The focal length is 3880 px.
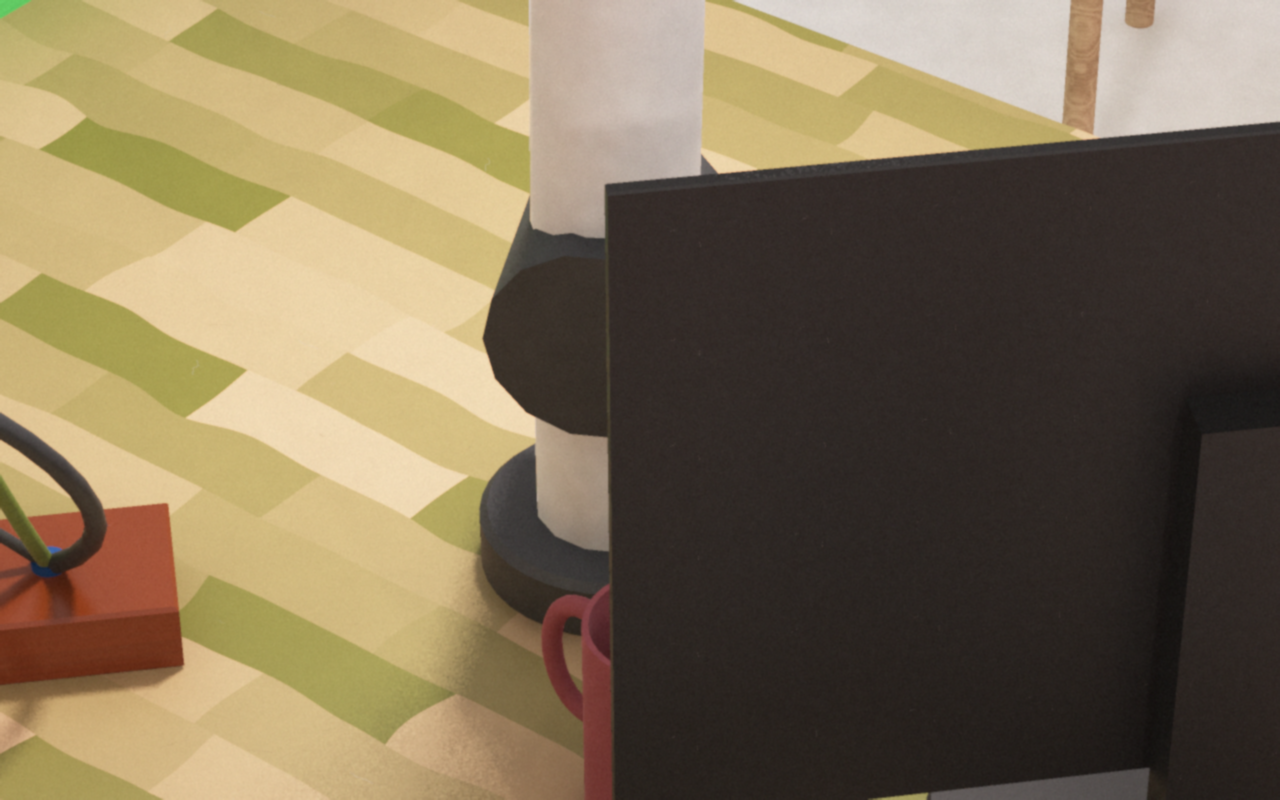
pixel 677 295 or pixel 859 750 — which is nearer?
pixel 677 295

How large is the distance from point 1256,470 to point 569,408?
381mm

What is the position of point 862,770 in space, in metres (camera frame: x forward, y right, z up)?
(1.679, 0.096, -0.160)

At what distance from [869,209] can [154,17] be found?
3.194 ft

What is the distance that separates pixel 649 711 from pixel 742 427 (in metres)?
0.15

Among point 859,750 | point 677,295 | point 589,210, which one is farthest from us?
point 589,210

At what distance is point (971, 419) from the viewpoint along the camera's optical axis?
5.167 feet

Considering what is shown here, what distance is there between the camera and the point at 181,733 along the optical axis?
1.85 m

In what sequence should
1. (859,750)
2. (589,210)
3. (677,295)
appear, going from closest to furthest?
1. (677,295)
2. (859,750)
3. (589,210)

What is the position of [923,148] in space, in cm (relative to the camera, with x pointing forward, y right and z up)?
(225.9, 16.5, 14.7)

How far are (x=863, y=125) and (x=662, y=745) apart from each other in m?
0.71

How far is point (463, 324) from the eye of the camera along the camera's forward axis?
211.8cm

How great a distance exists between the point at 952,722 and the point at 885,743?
30 millimetres

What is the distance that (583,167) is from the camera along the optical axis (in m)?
1.77

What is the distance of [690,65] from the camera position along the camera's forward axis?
69.15 inches

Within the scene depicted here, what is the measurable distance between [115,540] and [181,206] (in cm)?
35.7

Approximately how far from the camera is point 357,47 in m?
2.35

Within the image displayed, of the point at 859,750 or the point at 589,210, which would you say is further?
the point at 589,210

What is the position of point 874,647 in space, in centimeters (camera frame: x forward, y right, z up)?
(163.9, 9.9, -10.5)

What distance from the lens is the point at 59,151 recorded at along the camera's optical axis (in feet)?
7.42

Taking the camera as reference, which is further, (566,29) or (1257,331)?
(566,29)

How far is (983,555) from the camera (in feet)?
5.31

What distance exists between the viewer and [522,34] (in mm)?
2366
